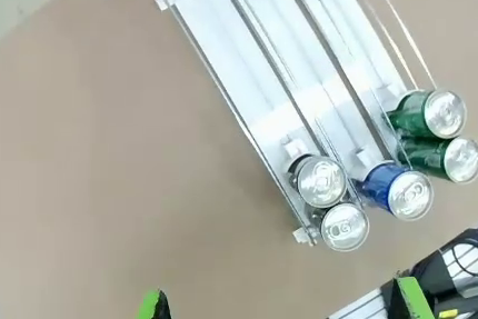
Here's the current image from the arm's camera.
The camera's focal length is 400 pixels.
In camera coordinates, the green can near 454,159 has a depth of 39.0cm.
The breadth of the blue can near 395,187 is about 4.9cm.
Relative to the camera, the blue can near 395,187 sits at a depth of 39.2cm.
